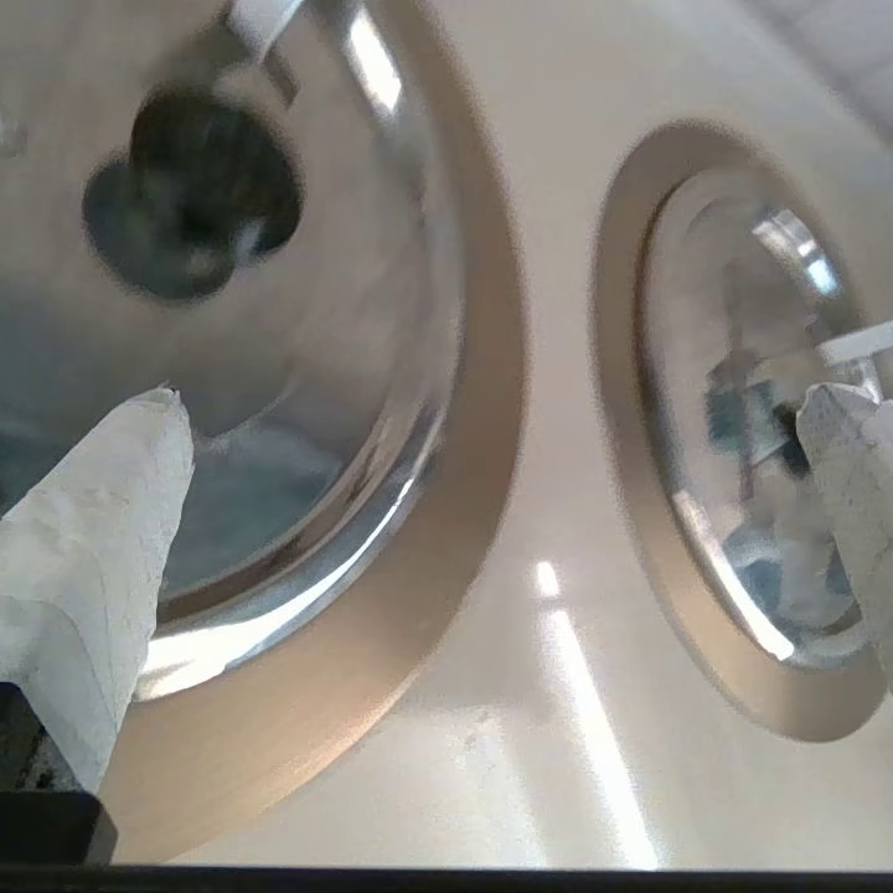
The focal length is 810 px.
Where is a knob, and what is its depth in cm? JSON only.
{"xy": [192, 200], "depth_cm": 21.5}
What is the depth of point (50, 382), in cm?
18.4
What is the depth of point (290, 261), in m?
0.235
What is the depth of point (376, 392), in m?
0.245
